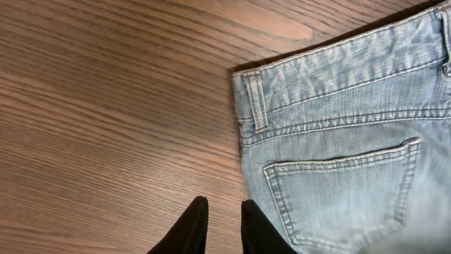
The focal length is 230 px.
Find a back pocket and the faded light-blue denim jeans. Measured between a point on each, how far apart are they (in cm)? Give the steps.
Back pocket: at (340, 197), depth ≈ 24.3 cm
Faded light-blue denim jeans: at (343, 108), depth ≈ 20.9 cm
Offset across the image ≈ 9.3 cm
Depth offset = 24.3 − 20.9 = 3.4 cm
Distance = √(offset across the image² + depth offset²) = √(9.3² + 3.4²) = 9.9 cm
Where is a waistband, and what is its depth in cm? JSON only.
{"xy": [398, 48], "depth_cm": 19.1}
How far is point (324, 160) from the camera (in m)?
0.23
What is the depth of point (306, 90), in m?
0.20
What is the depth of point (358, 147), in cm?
22.3
